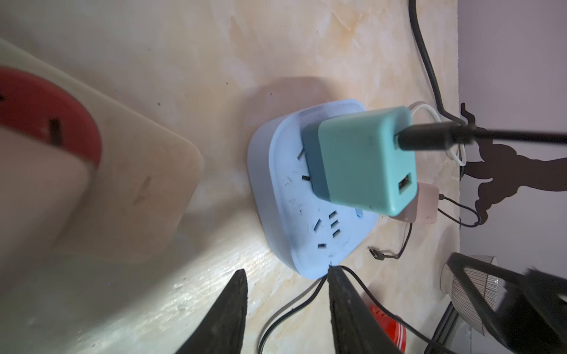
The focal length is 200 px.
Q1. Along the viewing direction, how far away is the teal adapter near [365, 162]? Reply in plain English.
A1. Close to 81mm.

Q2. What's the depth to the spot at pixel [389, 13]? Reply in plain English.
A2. I'd say 215mm.

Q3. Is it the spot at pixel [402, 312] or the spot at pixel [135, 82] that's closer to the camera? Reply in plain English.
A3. I'd say the spot at pixel [135, 82].

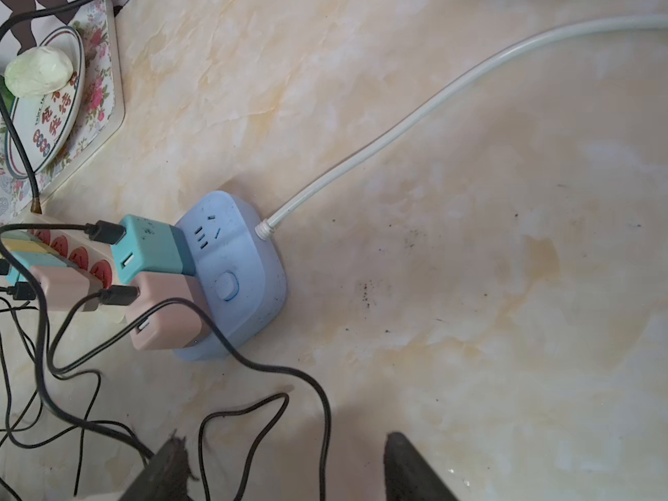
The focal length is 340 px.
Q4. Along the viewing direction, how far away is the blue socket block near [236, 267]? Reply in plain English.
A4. Close to 223mm.

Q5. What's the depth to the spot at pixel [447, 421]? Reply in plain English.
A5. I'd say 186mm.

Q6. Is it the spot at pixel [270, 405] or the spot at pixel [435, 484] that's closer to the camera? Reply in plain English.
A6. I'd say the spot at pixel [435, 484].

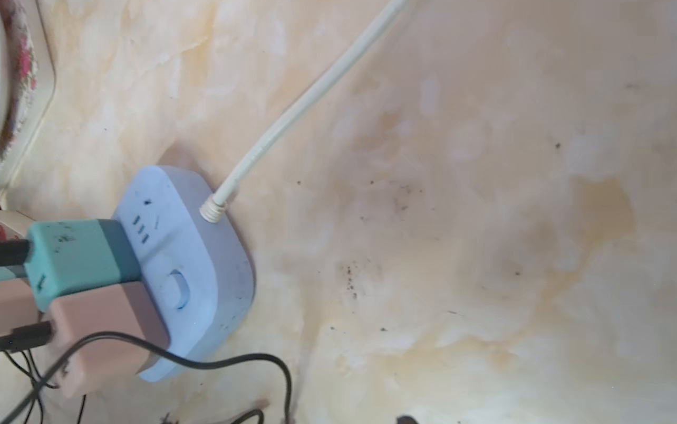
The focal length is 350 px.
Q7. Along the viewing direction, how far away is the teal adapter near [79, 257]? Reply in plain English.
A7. Close to 162mm.

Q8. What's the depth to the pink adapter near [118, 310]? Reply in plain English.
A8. I'd say 162mm.

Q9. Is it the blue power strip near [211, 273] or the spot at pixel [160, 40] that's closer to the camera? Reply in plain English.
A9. I'd say the blue power strip near [211, 273].

